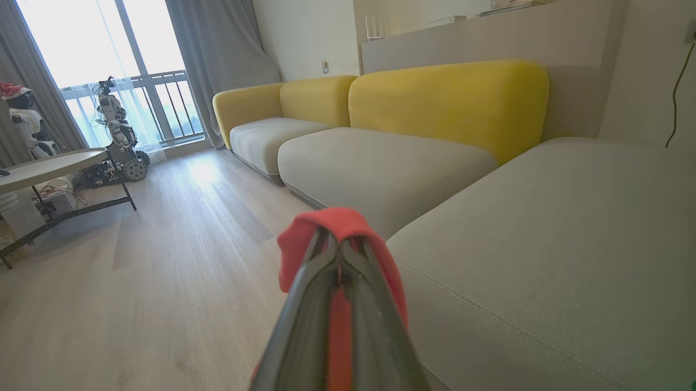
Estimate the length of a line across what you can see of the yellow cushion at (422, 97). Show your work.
Physical size ≈ 115.7 cm
Edge pixels: (351, 85), (544, 118)
Size in the image = √((544 - 351)² + (118 - 85)²) = 196 px
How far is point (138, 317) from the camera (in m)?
0.97
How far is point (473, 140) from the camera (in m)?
1.18
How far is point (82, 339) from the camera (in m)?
0.90
